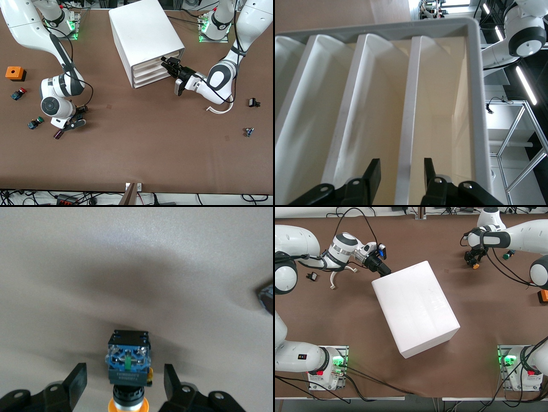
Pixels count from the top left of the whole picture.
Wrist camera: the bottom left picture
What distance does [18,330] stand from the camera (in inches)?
6.28

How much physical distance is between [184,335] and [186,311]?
0.075 feet

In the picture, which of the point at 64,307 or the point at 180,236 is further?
the point at 64,307

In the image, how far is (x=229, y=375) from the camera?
0.165m

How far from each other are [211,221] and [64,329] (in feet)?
0.509

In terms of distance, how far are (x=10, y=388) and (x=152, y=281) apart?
7.66 inches

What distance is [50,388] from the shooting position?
4.37 inches

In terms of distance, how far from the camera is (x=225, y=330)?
0.492 feet

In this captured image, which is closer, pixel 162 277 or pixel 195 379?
pixel 162 277

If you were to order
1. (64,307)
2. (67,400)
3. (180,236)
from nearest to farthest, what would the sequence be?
(67,400), (180,236), (64,307)

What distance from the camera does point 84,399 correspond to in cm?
18.2

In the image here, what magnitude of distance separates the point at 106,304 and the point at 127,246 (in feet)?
0.171

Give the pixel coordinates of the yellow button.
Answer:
[145,407]

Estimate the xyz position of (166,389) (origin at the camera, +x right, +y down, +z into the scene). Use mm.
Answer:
(25, 69, 142)

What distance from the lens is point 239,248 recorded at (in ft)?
0.422

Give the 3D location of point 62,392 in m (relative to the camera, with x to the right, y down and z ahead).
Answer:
(-0.049, 0.054, 0.108)

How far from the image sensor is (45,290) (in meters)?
0.146

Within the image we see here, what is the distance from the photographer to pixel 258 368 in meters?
0.161
